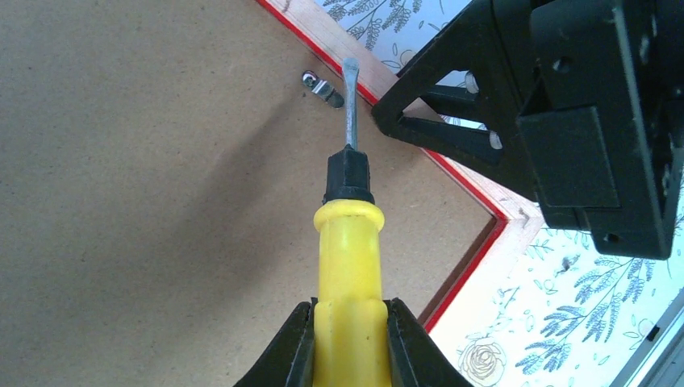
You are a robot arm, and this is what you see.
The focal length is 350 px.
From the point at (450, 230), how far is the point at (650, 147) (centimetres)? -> about 10.2 centimetres
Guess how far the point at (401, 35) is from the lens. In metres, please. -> about 0.183 metres
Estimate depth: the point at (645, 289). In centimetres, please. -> about 20.1 centimetres
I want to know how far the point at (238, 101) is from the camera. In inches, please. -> about 6.1 inches
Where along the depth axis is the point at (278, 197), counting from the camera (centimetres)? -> about 15.6 centimetres
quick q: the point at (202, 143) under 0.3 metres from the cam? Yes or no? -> yes
